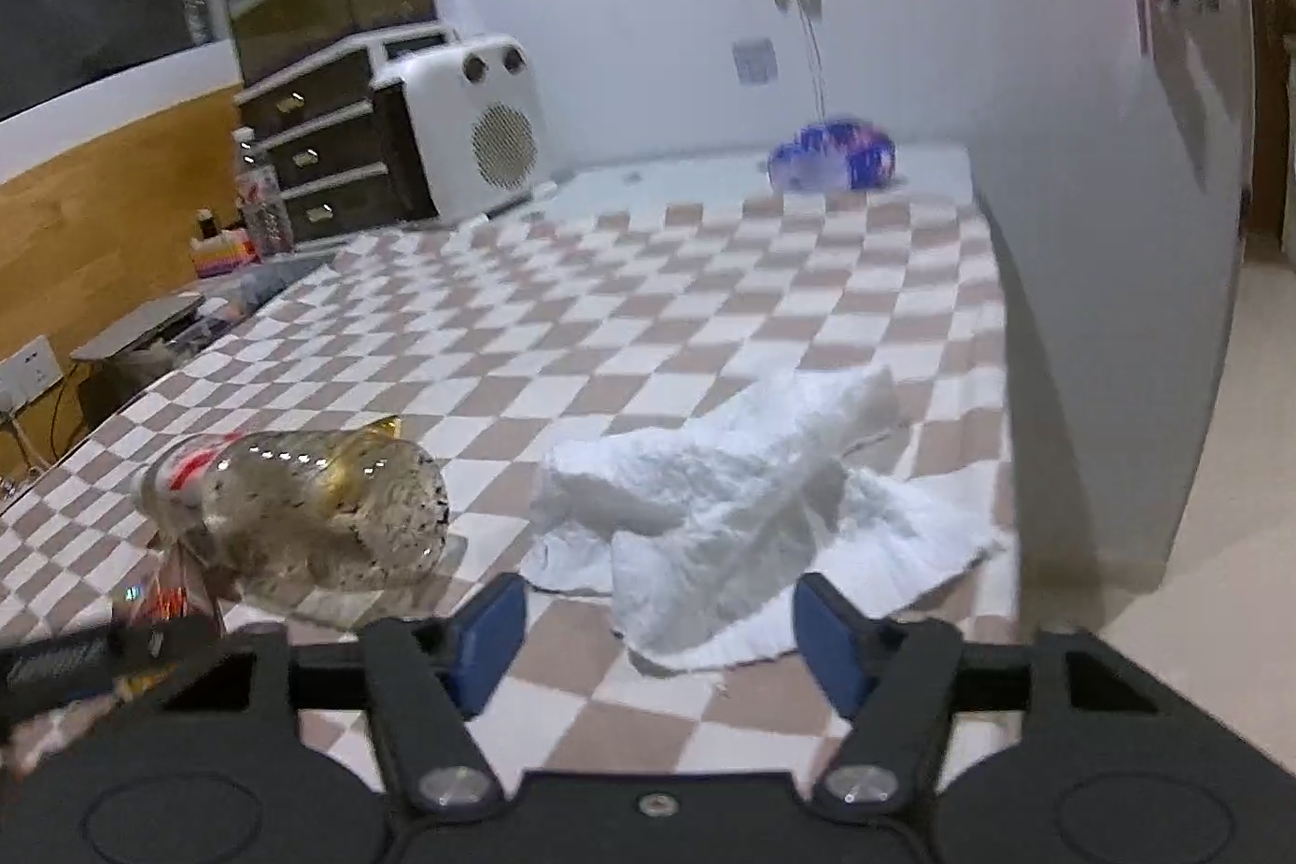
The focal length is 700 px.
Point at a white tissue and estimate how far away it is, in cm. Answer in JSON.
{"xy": [697, 526], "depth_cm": 22.7}
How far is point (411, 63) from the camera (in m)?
0.694
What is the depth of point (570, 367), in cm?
41.8
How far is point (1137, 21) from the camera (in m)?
0.596
